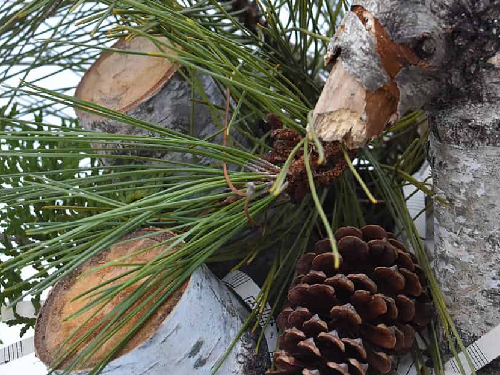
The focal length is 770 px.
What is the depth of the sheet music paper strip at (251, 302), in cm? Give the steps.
Edge pixels: (227, 273), (275, 348)
Physical size ≈ 4.3 cm
Size in the image = sqrt((275 - 227)^2 + (348 - 273)^2) = 89 px
Depth = focal length * physical size / size in the image = 770 * 4.3 / 89 = 37.2 cm
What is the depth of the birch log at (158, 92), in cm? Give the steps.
Edge pixels: (75, 98), (223, 98)
Physical size ≈ 7.8 cm
Size in the image = 223 - 75 = 148 px
Depth = focal length * physical size / size in the image = 770 * 7.8 / 148 = 40.6 cm
